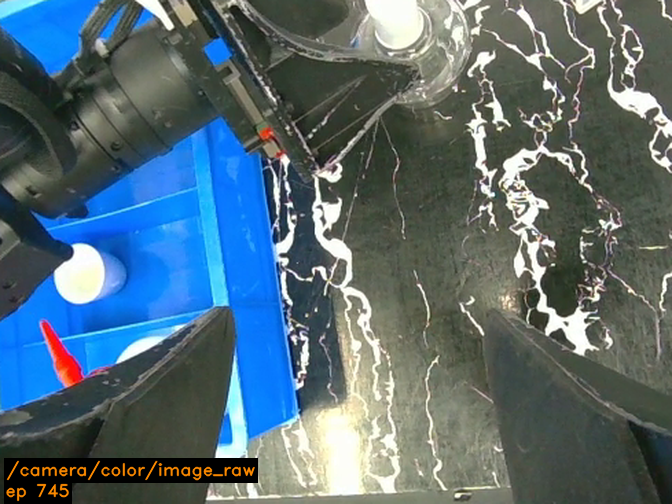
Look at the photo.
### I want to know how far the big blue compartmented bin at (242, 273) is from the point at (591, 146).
Roughly 24.3 cm

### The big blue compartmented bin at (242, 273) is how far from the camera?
Roughly 35.8 cm

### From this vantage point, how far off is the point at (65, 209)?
Roughly 27.7 cm

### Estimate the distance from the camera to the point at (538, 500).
Roughly 10.3 cm

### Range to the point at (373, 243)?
Roughly 38.6 cm

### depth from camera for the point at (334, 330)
Roughly 39.0 cm

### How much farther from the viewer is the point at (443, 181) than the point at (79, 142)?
Roughly 11.5 cm

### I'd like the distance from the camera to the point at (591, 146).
Roughly 34.0 cm

